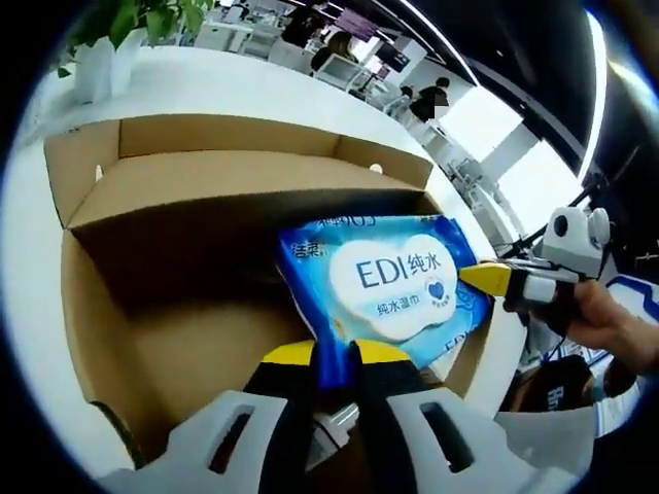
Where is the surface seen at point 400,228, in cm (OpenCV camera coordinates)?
(4.8, -1.2, 16.2)

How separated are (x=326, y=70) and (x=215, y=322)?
2.671m

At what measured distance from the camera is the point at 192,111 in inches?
8.93

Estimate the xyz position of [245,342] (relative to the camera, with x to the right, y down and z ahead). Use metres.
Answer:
(-0.064, 0.068, 0.131)

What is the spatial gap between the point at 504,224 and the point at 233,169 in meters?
2.290

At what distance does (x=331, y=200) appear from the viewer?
138mm

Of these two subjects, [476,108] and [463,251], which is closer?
[463,251]

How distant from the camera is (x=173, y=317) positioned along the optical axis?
0.110m

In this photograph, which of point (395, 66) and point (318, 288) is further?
point (395, 66)

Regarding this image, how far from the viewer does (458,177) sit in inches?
145.85

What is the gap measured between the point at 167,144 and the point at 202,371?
203mm

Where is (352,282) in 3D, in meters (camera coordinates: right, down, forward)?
(0.009, 0.022, 0.128)

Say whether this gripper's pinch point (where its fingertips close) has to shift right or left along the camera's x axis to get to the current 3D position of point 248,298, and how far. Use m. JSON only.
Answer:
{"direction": "left", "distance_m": 0.064}

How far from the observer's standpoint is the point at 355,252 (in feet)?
0.454

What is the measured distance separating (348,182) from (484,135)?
216.11 inches

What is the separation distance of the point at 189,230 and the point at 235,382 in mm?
101

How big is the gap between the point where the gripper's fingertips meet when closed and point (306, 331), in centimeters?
4.5

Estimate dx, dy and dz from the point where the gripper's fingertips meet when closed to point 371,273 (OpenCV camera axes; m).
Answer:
(0.024, -0.033, 0.010)

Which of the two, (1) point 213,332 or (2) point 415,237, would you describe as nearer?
(1) point 213,332

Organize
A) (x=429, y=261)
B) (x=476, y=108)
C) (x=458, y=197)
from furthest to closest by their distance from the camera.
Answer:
1. (x=476, y=108)
2. (x=458, y=197)
3. (x=429, y=261)

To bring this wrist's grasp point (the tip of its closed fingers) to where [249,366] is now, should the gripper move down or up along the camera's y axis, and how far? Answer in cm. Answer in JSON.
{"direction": "down", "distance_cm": 3.3}

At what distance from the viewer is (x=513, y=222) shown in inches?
129.46

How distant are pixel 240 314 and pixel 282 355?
67mm

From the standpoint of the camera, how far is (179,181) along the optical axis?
84 millimetres

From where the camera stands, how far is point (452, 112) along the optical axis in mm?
4158

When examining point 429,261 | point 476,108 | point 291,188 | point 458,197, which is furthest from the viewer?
point 476,108

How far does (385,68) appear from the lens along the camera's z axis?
8.915 ft
